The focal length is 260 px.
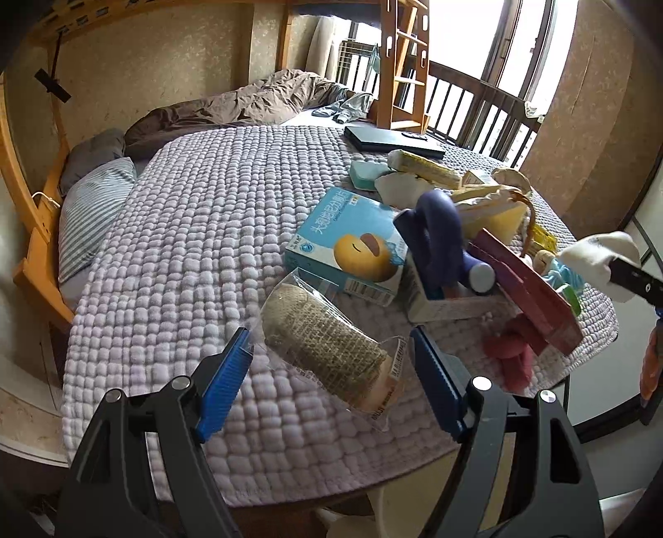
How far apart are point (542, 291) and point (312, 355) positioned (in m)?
0.121

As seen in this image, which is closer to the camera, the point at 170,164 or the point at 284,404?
the point at 284,404

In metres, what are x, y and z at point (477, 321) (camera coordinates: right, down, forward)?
(0.117, 0.040, 0.173)

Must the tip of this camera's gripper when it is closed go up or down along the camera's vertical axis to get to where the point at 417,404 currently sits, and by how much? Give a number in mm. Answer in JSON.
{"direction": "down", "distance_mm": 45}

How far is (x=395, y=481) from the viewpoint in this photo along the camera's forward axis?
0.102 meters

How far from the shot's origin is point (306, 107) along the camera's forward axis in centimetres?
163.1

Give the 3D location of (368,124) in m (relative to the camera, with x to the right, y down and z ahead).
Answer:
(0.274, -1.013, 1.536)

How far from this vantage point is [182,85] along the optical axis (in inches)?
57.15

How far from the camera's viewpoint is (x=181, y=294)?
15.3 centimetres

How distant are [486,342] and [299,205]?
195mm

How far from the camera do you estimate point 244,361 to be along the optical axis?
9.6 cm

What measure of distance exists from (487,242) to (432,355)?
0.088m

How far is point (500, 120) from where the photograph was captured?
4.092 ft

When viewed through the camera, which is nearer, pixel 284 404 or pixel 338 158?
pixel 284 404

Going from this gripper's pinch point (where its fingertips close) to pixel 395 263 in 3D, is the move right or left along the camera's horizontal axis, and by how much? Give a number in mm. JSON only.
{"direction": "right", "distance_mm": 45}

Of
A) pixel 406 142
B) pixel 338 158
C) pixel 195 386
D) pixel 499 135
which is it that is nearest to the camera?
pixel 195 386

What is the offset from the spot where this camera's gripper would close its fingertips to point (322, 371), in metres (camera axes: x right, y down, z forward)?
(-0.003, 0.007, -0.031)

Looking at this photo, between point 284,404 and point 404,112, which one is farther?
point 404,112

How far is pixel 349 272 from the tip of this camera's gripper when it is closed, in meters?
0.045

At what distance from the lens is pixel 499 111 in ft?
4.004

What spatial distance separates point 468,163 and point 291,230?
37.3cm

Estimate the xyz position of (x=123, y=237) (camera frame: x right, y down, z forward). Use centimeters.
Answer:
(-18.6, -3.0, 17.3)

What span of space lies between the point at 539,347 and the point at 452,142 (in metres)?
2.255

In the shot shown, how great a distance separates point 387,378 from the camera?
0.289ft

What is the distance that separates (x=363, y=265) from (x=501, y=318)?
0.133 m

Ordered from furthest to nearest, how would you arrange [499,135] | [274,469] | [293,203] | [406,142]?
[499,135], [406,142], [293,203], [274,469]

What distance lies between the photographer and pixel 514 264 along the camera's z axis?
0.112 meters
